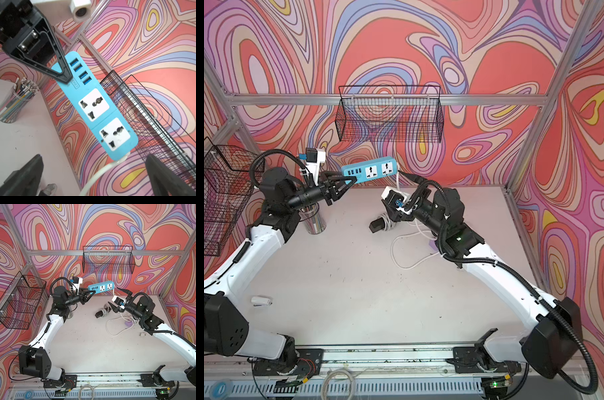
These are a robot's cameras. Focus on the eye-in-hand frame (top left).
Given the gripper's current pointing direction, how far ahead of the fingertips is the strip @ column 94, row 105? Give it in mm. Answer: 79 mm.
What horizontal-and-vertical displacement aligns the gripper with the strip @ column 94, row 105? Give it in mm. Answer: Right: 1 mm, then up: 5 mm.
